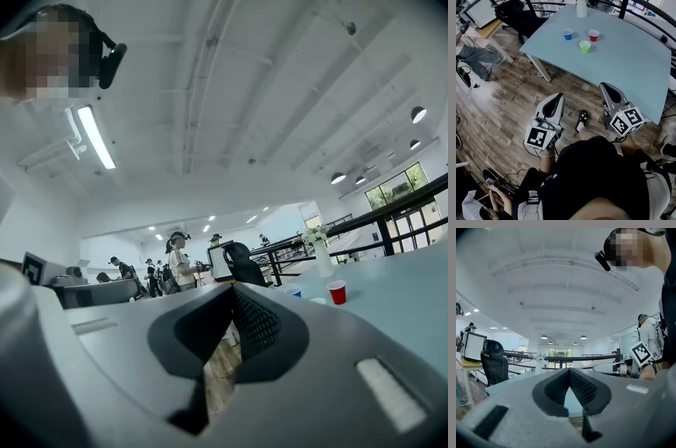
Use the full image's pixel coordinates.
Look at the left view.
In the depth comparison of the red cup seen at (337, 292) and the white vase seen at (321, 256), the closer one is the red cup.
Looking through the camera, point (297, 108) is about 2.17 m away.
The z-distance from the camera to point (137, 197) is 3.02 m.
Looking through the camera, point (242, 132) is about 2.64 m away.
